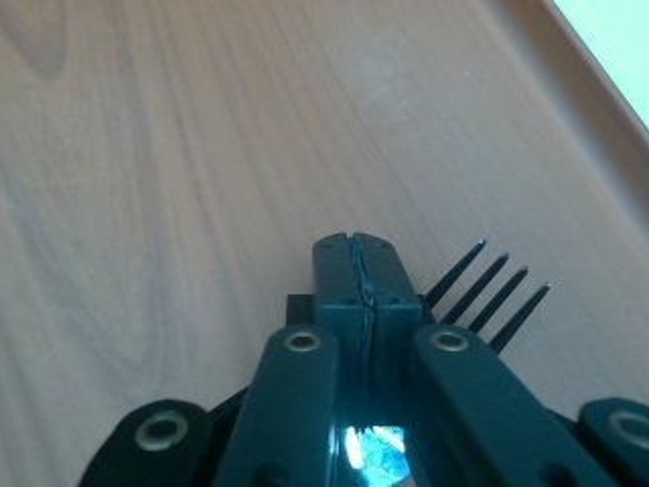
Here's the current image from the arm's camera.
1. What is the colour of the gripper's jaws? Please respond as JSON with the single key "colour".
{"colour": "black"}
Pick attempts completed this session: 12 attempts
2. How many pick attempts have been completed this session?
A total of 12 pick attempts have been completed this session.
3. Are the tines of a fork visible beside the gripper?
Yes, the tines of a fork are visible beside the gripper.
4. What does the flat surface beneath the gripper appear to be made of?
The surface appears to be made of wood or a wood-effect material.
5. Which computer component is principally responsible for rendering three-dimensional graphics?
The graphics processing unit (GPU)
6. Which is farther from the spot the photo was taken from, the spot at (627,366) or the spot at (218,35)? Tell me briefly.
The spot at (218,35), it's more distant.
